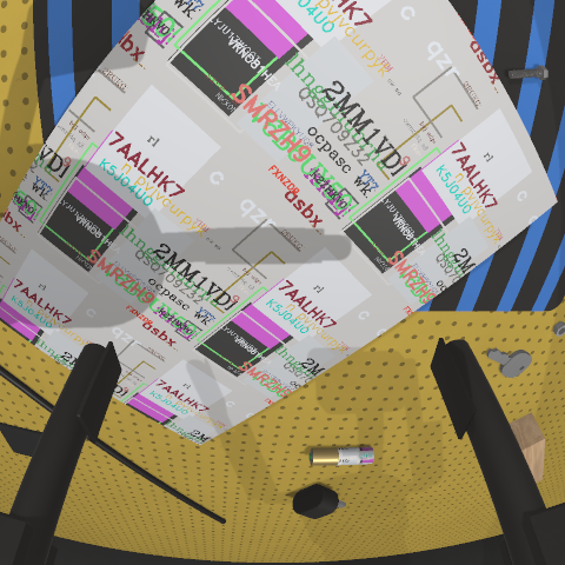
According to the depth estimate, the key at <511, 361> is 24 centimeters from the camera.
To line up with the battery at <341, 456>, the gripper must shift right.
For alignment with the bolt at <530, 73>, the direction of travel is right.
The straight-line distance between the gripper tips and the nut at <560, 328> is 23 centimeters.
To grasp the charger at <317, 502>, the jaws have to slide right.
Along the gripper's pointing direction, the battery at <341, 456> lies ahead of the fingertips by 9 centimeters.
